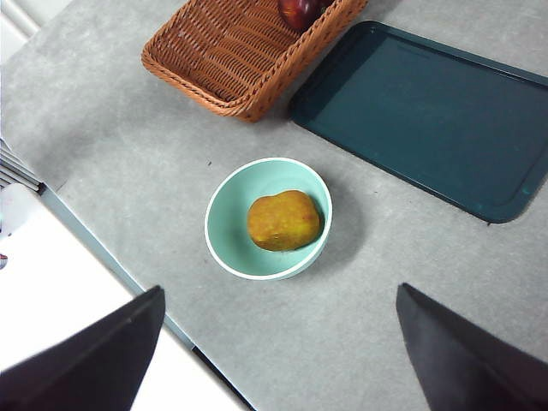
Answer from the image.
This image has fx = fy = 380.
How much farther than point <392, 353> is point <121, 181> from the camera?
About 16.1 centimeters.
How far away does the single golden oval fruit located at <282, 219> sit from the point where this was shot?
About 34.9 centimeters.
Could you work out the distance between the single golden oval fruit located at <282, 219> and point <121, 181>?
About 24.4 centimeters.
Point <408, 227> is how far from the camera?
About 36.2 centimeters.
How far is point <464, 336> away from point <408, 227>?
About 28.7 centimeters.
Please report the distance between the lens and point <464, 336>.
About 8.7 centimeters.
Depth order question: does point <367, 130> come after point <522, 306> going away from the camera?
Yes.
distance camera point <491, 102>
About 38.8 centimeters.
